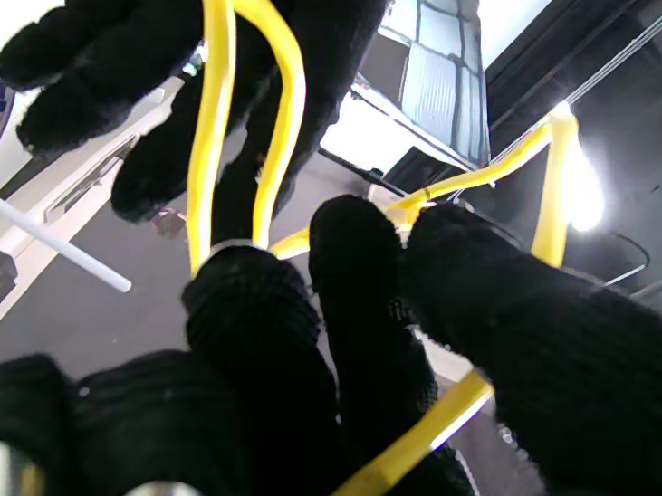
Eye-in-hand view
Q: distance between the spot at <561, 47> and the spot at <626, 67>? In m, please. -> Just about 0.631m.
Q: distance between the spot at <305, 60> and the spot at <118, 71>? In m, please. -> Just about 0.052m.
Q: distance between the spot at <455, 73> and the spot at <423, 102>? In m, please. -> Just about 0.349m.
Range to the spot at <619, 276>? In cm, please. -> Its depth is about 310.8cm.
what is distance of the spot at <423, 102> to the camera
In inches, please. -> About 74.1in from the camera.
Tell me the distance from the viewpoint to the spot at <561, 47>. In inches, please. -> About 173.9in.
